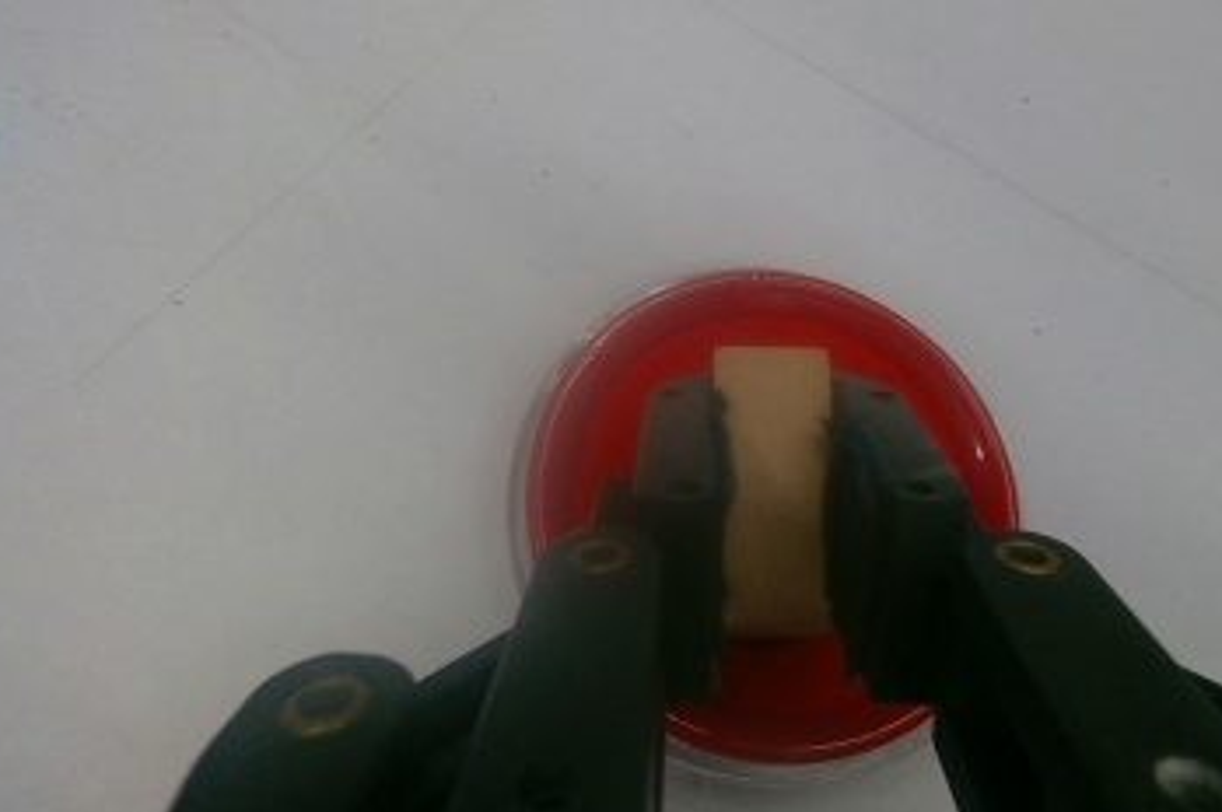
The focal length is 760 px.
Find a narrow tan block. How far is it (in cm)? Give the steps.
Position in the image: (772, 379)
Endpoints: (772, 348), (772, 635)
Size in the image = 635 - 348 = 287 px
Actual size ~ 3.5 cm
Distance = focal length * actual size / size in the image = 760 * 3.5 / 287 = 9.3 cm
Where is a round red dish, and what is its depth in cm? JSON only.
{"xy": [786, 715], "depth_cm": 10.3}
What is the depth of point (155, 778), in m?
0.103
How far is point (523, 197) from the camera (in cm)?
14.4
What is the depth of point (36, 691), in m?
0.105
